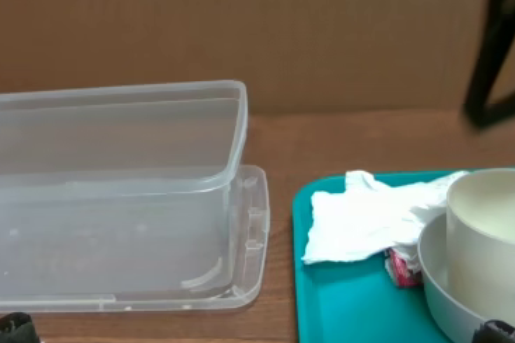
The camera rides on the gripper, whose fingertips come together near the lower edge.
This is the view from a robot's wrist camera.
How should I move — left/right, up/down — so the gripper aims at the tray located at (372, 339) in cm? Positive means right and up.
Answer:
(+7.3, -14.7)
What is the forward (approach-axis) distance from the jaw tips to the tray in cm?
Answer:
14.3
